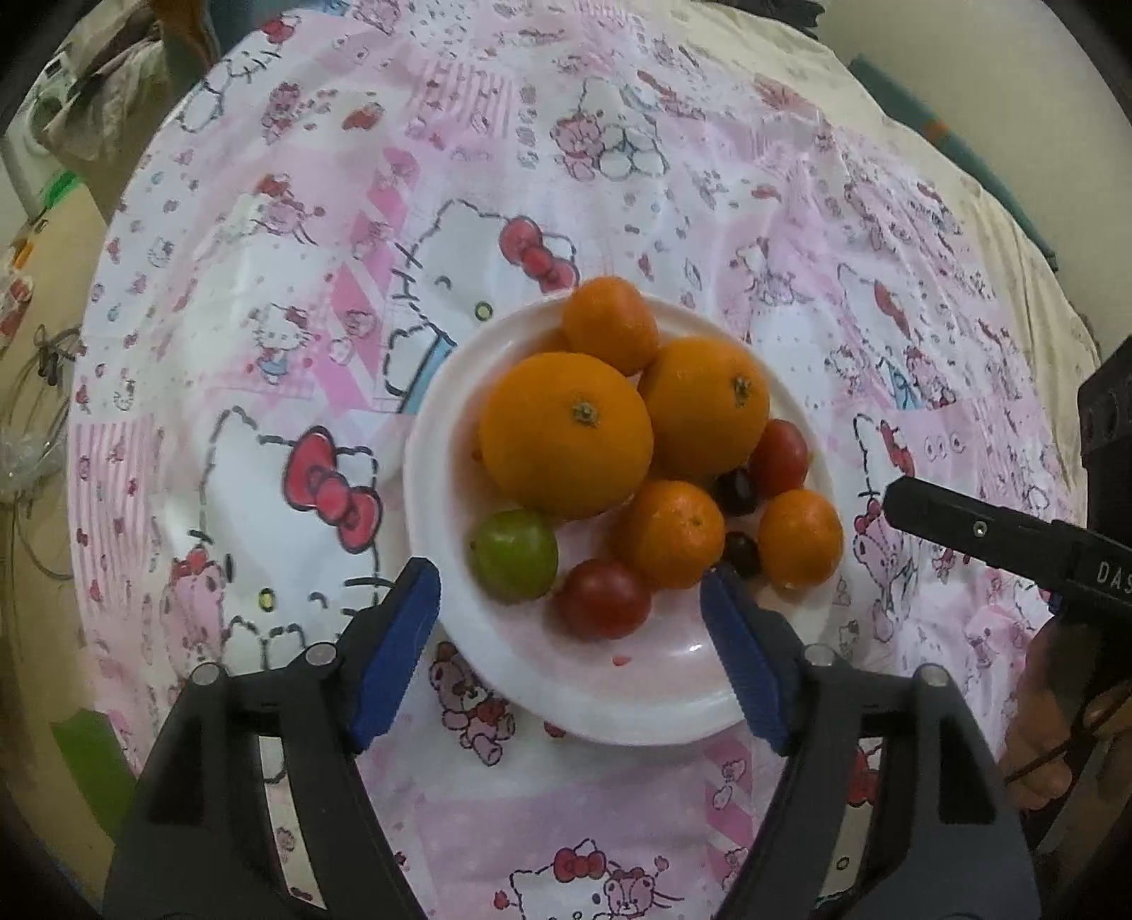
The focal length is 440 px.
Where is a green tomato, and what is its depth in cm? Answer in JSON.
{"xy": [513, 548], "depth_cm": 14.2}
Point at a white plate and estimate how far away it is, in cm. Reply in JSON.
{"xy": [658, 685], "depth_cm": 15.1}
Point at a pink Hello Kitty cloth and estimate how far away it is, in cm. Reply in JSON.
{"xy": [379, 177], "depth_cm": 19.2}
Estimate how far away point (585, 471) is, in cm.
14.0
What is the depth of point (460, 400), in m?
0.161
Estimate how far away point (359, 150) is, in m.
0.191
